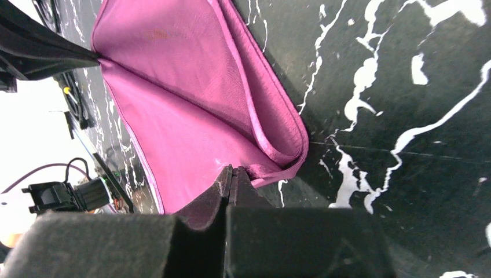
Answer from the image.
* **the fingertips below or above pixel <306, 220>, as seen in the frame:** above
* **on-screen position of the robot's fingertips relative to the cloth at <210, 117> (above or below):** below
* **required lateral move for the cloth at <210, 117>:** left
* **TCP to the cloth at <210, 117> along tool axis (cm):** 5.3
